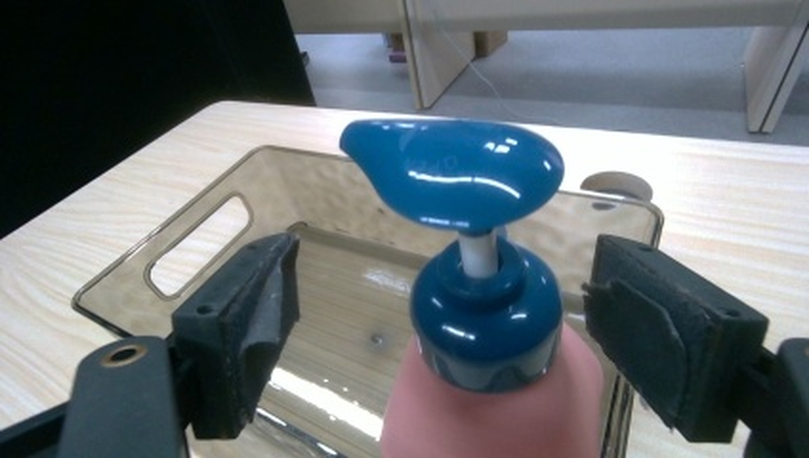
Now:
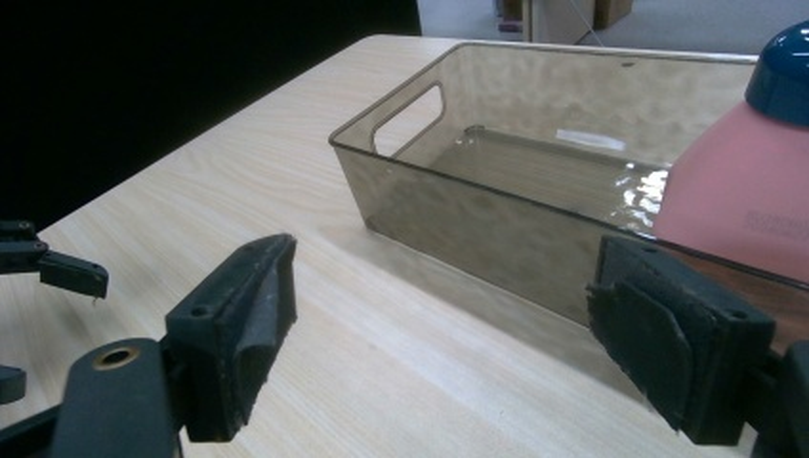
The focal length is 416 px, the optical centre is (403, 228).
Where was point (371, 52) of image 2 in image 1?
[212, 124]
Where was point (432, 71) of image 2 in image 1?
[223, 185]
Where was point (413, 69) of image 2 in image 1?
[251, 146]
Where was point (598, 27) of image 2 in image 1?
[479, 56]
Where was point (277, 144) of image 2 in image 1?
[85, 252]
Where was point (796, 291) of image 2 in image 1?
out of view
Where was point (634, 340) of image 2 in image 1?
on the gripper
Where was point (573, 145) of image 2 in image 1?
[391, 246]
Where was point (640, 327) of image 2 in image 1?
on the gripper
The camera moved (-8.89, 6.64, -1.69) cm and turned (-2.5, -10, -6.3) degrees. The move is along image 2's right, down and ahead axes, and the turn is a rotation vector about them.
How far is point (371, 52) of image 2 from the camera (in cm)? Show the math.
In image 1: (212, 124)
Lens distortion: small
Without the rotation = (212, 124) rotated by (2.5, 10, 6.3) degrees = (305, 96)
Disparity in x = 305 - 371 = -66 px
Pixels from centre = 305 - 403 = -98 px
Depth = (focal length · move right - pixels from centre · move ahead) / disparity = (416 · (-8.89) - (-98) · (-1.69)) / (-66) = (-3698.24 - 165.62) / (-66) = -3863.86 / (-66) = 58.5 cm
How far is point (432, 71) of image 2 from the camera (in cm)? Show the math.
In image 1: (223, 185)
Lens distortion: small
Without the rotation = (223, 185) rotated by (2.5, 10, 6.3) degrees = (309, 155)
Disparity in x = 309 - 432 = -123 px
Pixels from centre = 309 - 403 = -94 px
Depth = (focal length · move right - pixels from centre · move ahead) / disparity = (416 · (-8.89) - (-94) · (-1.69)) / (-123) = (-3698.24 - 158.86) / (-123) = -3857.1 / (-123) = 31.4 cm
